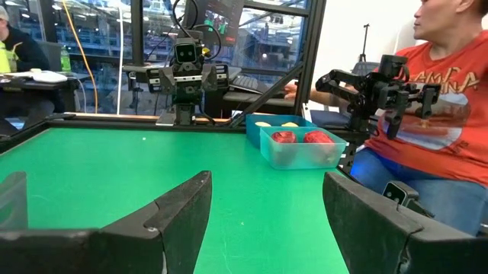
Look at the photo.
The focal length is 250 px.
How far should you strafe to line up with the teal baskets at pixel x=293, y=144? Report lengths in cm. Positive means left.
-9.1

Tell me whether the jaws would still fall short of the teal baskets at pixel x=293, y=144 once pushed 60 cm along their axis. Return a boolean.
false

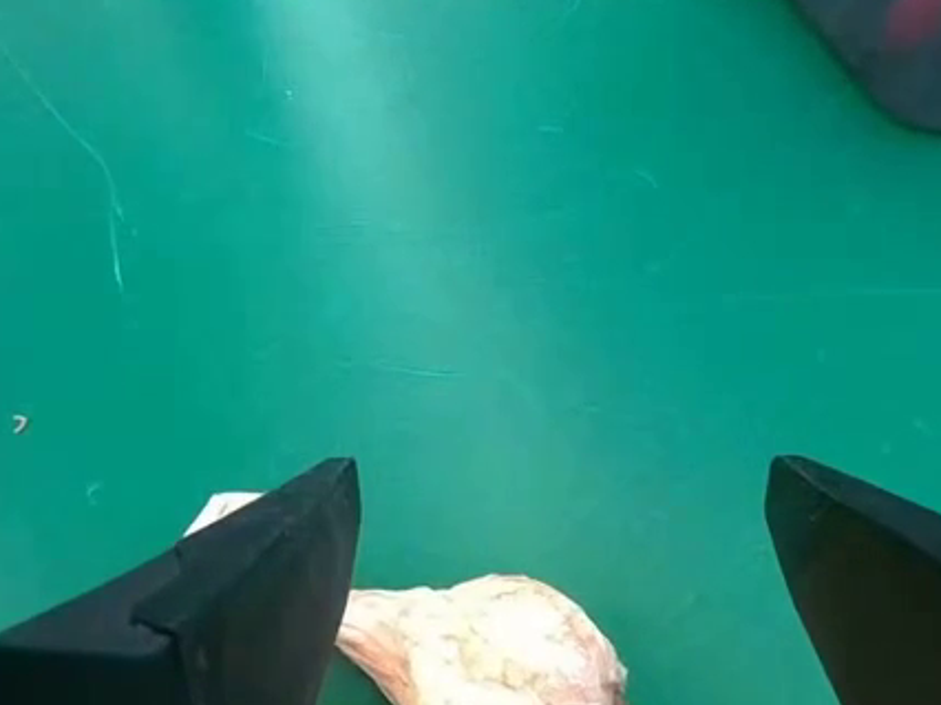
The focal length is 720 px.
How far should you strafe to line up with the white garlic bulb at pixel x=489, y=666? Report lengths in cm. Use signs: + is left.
1.1

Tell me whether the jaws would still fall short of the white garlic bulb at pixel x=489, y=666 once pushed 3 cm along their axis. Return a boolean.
false

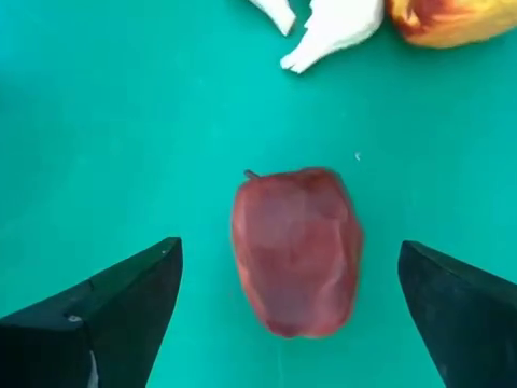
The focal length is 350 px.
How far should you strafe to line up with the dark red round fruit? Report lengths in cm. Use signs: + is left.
-1.0

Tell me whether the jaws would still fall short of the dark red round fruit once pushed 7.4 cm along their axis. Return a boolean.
false

